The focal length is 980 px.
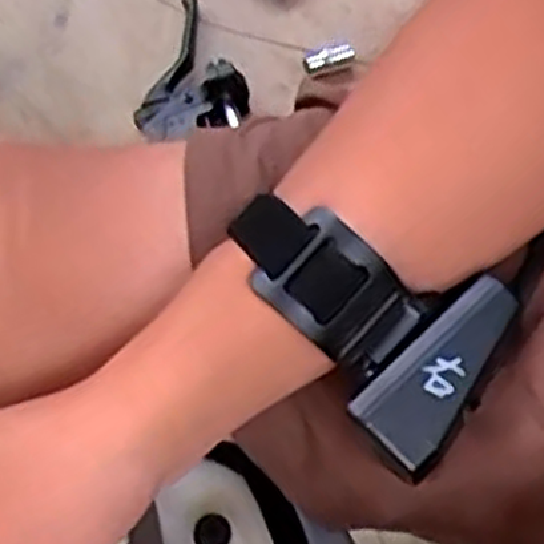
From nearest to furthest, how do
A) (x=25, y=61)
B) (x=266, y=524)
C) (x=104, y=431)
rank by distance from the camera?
(x=104, y=431), (x=266, y=524), (x=25, y=61)

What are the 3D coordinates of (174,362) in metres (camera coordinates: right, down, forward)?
(-0.031, 0.029, 0.308)

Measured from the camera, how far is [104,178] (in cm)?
38.9

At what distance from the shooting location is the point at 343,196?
320 mm

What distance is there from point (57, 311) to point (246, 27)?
0.511 meters

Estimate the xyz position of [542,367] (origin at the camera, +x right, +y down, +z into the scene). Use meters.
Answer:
(0.091, 0.033, 0.334)

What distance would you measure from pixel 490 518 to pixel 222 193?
16.2 cm

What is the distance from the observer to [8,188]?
0.381 meters

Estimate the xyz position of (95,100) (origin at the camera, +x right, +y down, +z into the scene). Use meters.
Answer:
(-0.145, -0.139, 0.794)

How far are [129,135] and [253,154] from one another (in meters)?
0.428

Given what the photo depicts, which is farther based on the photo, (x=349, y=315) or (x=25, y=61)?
(x=25, y=61)

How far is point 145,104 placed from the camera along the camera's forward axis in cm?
76.3

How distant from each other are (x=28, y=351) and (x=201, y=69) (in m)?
0.457

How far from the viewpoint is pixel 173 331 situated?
31.4cm

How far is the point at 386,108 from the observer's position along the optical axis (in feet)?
1.068

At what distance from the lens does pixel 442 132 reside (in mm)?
319

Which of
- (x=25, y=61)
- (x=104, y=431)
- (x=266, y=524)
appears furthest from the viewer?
(x=25, y=61)

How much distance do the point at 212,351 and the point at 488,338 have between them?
90 mm

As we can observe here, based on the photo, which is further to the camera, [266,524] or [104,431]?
[266,524]

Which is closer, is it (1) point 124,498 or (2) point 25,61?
(1) point 124,498

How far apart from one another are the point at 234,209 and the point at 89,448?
115 mm

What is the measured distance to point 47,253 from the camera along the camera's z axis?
0.367m

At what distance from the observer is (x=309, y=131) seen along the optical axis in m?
0.392
